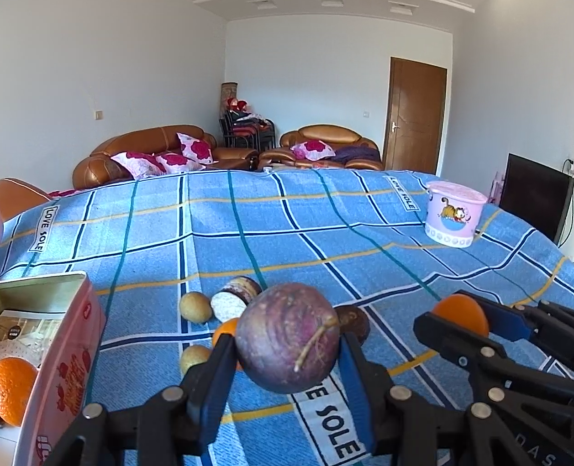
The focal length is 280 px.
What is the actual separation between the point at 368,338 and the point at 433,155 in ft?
14.74

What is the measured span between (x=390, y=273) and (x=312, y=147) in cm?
332.9

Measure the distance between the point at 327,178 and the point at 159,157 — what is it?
92.07 inches

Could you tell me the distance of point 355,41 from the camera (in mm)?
3479

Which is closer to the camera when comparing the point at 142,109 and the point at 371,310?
the point at 371,310

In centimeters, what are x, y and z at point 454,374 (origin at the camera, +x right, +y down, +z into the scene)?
(12.6, 10.1, 16.0)

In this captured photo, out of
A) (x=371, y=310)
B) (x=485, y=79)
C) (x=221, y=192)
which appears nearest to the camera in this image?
(x=371, y=310)

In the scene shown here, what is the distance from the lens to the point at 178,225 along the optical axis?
353 mm

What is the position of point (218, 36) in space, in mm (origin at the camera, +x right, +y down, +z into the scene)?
(-1095, -3255, 3641)

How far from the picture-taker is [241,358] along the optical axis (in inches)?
3.97

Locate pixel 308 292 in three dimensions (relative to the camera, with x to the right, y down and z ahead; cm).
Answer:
(0.9, 2.4, 11.1)

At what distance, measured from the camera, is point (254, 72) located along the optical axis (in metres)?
4.00

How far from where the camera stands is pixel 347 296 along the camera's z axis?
0.25 metres

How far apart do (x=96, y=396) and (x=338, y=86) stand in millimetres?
4466

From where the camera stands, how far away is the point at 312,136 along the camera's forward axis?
3739 millimetres

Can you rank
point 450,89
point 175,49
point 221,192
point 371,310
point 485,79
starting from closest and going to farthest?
point 371,310
point 221,192
point 485,79
point 175,49
point 450,89

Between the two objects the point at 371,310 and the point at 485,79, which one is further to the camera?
the point at 485,79

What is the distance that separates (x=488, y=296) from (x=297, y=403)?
24.1 centimetres

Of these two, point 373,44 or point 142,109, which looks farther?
point 373,44

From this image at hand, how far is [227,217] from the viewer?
14.57 inches

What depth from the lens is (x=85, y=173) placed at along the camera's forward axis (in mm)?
1875

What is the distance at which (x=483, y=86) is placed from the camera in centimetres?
244.1

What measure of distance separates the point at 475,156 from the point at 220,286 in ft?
12.25
